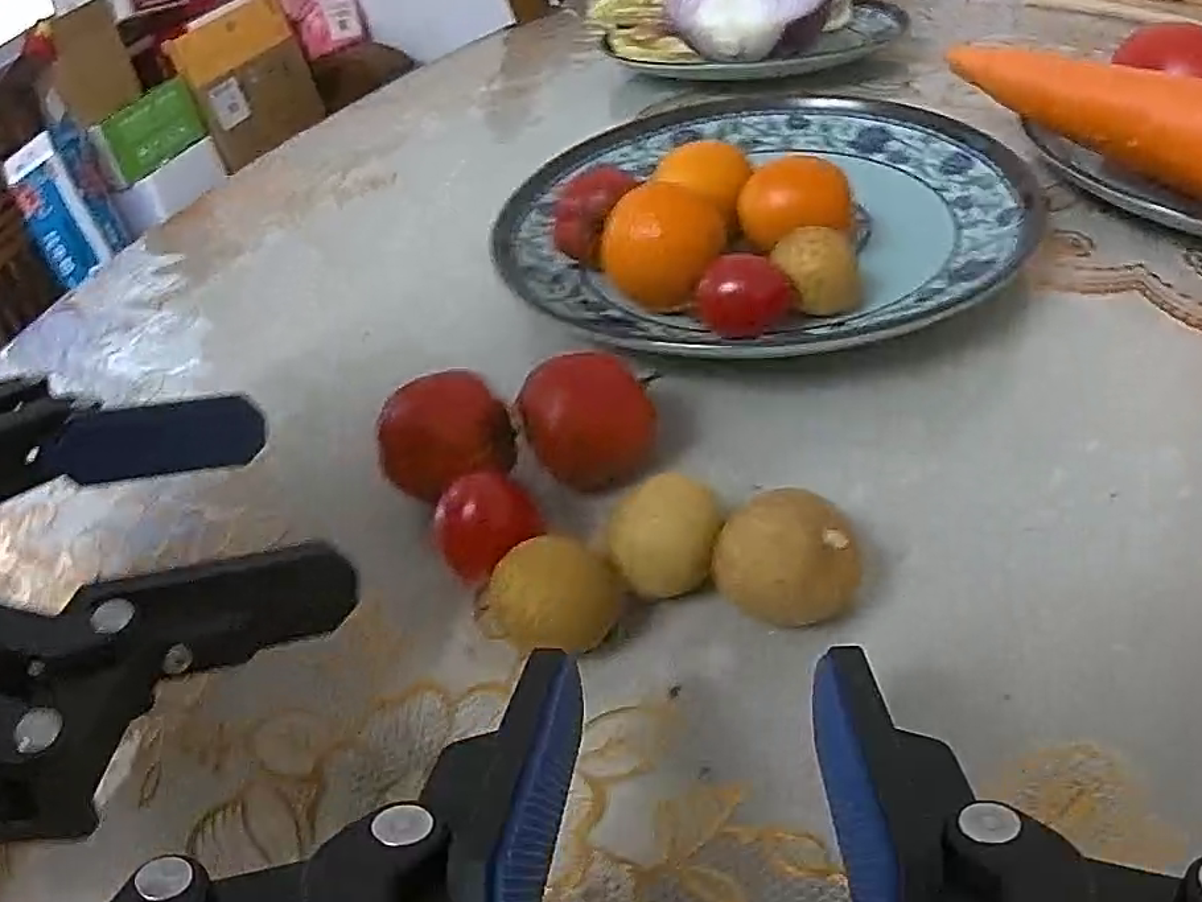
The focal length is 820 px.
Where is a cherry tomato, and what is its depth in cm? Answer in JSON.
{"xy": [748, 292], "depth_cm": 19.9}
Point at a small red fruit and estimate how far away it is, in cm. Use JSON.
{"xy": [439, 429], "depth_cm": 16.9}
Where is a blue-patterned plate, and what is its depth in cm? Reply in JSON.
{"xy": [953, 204], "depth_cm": 25.5}
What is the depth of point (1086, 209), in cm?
26.3
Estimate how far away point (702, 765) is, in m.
0.14
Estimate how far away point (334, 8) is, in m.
1.51
